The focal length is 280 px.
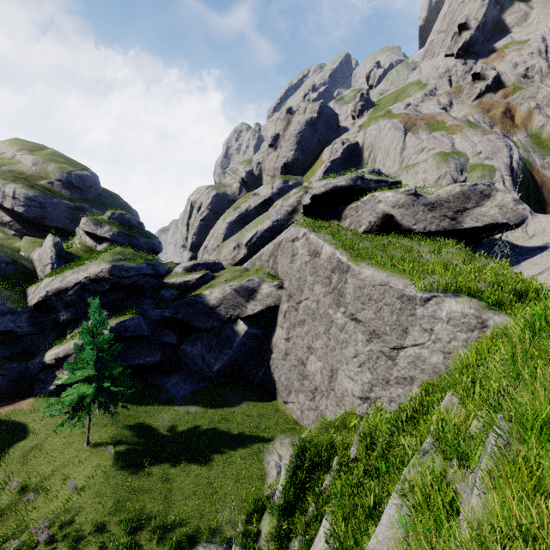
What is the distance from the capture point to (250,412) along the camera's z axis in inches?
1033

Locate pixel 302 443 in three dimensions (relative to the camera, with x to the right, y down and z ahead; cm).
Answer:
(157, 949, 1546)

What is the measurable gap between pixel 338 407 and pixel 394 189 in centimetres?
1873

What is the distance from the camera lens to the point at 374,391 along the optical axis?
18078 millimetres

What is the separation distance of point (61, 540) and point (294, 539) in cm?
1227

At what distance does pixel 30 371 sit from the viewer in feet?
84.6

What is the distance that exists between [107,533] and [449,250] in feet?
91.5

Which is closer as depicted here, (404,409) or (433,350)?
(404,409)

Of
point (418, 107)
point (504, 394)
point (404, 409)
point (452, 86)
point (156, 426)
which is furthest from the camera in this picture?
point (452, 86)

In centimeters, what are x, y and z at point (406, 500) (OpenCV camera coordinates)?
(266, 456, 555)

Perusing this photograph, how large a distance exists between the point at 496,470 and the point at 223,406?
85.4 feet

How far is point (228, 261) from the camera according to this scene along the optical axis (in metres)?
39.8

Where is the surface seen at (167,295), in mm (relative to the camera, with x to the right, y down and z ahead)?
(-10889, 2039, 27766)

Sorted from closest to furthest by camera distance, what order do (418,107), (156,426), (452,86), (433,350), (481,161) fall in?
1. (433,350)
2. (156,426)
3. (481,161)
4. (418,107)
5. (452,86)

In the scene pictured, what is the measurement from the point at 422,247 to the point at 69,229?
174 feet

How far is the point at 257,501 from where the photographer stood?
14.2m

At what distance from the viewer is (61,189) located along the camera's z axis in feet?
154

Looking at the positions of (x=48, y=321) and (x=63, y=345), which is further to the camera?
(x=48, y=321)

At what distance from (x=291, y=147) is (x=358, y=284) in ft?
175

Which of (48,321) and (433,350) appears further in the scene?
(48,321)

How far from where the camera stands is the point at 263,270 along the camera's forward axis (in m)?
32.2

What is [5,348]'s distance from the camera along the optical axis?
26.2 metres

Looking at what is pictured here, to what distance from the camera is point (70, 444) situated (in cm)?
1988
